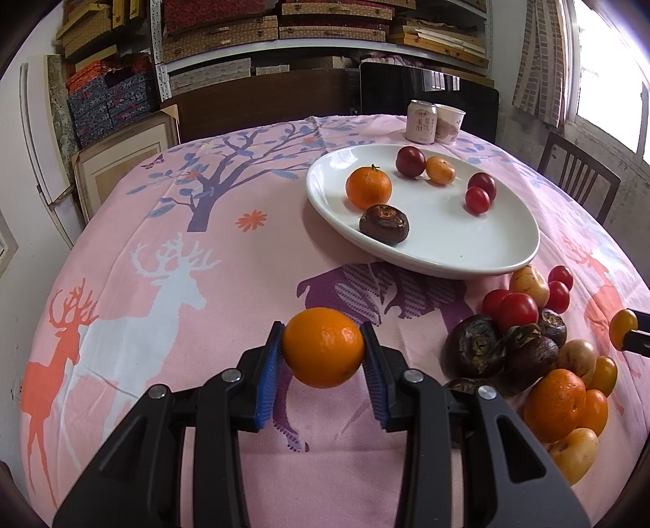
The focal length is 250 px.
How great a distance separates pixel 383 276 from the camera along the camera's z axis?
0.192 m

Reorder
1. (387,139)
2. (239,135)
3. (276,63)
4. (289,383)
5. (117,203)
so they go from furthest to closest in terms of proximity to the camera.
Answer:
(276,63) > (239,135) > (387,139) > (117,203) > (289,383)

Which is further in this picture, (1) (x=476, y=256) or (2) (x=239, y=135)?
(2) (x=239, y=135)

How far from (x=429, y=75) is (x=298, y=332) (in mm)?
1417

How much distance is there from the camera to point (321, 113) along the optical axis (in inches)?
41.23

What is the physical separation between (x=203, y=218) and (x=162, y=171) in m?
0.261

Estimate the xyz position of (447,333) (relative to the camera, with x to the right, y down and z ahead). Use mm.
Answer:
(87, 45, 153)

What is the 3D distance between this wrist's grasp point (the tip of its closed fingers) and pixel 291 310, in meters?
0.047

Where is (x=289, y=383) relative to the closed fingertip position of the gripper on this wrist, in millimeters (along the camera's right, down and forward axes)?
(-18, 33, 4)

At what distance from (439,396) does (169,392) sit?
8.9cm

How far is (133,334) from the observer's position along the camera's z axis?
147 mm

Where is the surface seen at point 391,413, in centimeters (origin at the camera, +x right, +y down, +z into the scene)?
(2.2, 4.5, 6.6)

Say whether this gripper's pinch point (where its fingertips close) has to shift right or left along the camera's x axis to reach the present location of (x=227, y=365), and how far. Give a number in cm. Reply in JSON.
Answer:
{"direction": "left", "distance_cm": 5.8}

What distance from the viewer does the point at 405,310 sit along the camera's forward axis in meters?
0.170

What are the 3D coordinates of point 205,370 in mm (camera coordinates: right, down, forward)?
(-73, 65, 136)

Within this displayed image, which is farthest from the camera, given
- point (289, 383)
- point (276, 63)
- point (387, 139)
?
point (276, 63)

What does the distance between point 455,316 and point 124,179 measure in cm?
62.6

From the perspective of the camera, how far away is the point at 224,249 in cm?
22.0

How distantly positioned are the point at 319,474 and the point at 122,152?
134.5cm

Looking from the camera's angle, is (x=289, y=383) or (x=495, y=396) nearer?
(x=495, y=396)

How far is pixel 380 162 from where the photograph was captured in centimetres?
31.7

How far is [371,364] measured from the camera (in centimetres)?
9.2

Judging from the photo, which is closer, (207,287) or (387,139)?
(207,287)

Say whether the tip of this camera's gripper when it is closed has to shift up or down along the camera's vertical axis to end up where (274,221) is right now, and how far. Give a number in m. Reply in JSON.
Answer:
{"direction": "up", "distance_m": 0.081}

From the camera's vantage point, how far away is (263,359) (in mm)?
90

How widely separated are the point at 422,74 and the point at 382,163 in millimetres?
1110

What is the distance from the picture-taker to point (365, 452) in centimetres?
10.4
